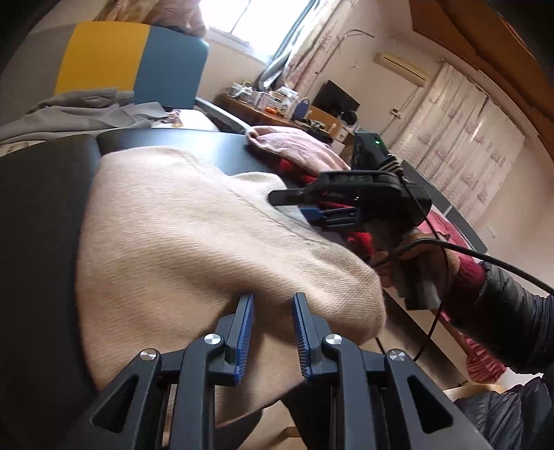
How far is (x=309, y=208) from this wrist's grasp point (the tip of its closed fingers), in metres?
0.118

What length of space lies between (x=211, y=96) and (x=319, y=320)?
1619 mm

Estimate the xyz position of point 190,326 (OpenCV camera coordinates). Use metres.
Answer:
(-0.042, 0.044, 0.099)

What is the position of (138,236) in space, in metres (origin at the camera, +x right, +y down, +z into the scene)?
(-0.074, -0.003, 0.102)

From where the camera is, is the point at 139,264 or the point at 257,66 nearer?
the point at 139,264

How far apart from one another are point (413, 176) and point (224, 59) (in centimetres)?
268.4

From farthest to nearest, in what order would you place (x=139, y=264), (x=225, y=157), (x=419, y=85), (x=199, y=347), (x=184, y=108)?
(x=419, y=85), (x=184, y=108), (x=225, y=157), (x=139, y=264), (x=199, y=347)

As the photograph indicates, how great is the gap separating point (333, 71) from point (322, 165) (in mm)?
2212

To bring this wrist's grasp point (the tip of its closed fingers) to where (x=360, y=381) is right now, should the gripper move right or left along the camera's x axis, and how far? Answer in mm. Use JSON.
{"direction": "right", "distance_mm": 29}

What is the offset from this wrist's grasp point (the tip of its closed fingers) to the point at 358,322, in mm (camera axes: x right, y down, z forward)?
(61, 22, 3)

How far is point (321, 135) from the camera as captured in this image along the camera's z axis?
180.3 cm

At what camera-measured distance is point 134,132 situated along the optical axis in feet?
1.234

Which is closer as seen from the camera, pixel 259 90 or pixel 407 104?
pixel 259 90

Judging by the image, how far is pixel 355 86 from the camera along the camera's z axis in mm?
2211

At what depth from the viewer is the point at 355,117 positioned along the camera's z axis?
2.221 metres

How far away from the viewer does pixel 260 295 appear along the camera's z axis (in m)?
0.119

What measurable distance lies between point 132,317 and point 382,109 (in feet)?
11.201

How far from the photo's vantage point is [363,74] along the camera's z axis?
7.081ft

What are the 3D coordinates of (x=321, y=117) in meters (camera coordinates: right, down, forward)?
(0.552, -1.367, 2.040)

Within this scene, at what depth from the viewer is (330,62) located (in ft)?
5.377

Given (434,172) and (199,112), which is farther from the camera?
(434,172)

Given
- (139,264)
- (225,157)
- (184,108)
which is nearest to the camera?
(139,264)

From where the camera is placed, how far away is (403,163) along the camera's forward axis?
243.1cm

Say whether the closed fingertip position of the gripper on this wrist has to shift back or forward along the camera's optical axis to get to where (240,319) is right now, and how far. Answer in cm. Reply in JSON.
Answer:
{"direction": "back", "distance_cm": 3.8}

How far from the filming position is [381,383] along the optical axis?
0.061 meters

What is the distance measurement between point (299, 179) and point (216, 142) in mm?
242

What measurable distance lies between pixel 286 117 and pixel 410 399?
1.838 metres
